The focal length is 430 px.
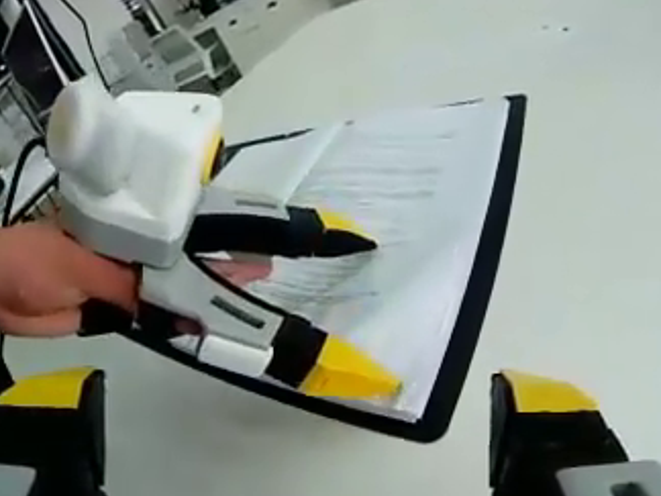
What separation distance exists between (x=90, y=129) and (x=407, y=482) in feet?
0.669

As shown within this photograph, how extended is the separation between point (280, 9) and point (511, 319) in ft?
9.071

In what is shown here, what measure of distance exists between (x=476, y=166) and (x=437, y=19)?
0.461 meters

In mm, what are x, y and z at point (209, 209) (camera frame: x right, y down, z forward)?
(-69, -22, 240)

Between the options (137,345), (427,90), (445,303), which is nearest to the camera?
(445,303)

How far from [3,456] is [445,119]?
403mm

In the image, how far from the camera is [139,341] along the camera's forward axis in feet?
1.151

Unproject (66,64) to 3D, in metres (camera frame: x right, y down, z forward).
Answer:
(-0.498, -0.337, 0.650)

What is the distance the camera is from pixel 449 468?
0.582 ft

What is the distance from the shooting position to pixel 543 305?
0.215m

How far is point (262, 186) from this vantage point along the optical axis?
45.4 cm

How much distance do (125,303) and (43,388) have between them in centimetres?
7.3

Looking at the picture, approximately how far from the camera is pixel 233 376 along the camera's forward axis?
0.278 m

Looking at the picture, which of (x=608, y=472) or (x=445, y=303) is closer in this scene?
(x=608, y=472)

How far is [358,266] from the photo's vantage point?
0.959 ft

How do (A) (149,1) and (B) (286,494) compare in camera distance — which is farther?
(A) (149,1)

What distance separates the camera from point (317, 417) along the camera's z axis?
0.754 feet

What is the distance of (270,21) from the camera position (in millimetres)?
2531

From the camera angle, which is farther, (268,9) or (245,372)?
(268,9)

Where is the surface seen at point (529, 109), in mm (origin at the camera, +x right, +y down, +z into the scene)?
(182, -118, 345)

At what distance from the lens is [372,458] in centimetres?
19.8

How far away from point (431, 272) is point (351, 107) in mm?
326

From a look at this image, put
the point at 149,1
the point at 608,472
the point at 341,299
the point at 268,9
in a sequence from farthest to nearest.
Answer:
the point at 149,1
the point at 268,9
the point at 341,299
the point at 608,472
